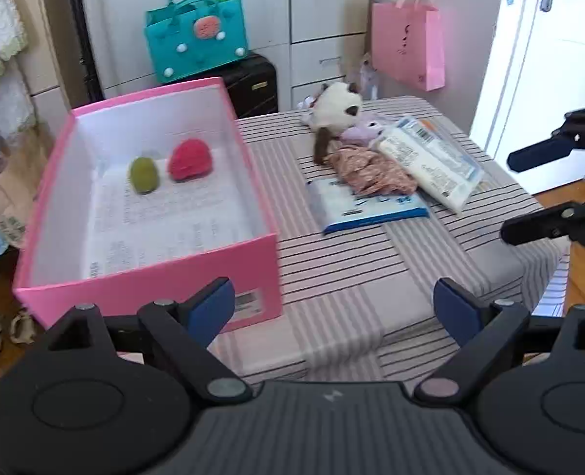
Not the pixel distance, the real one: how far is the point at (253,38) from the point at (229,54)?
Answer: ~22.7 cm
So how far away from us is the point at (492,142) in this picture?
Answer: I'd say 102.1 cm.
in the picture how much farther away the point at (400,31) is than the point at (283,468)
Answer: It's 96.7 cm deeper.
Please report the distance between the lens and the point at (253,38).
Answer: Maybe 114.2 cm.
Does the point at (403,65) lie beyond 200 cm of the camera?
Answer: Nope.
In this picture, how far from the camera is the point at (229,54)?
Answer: Estimated at 98.1 cm.
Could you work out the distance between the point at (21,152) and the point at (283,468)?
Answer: Somewhere around 127.0 cm.
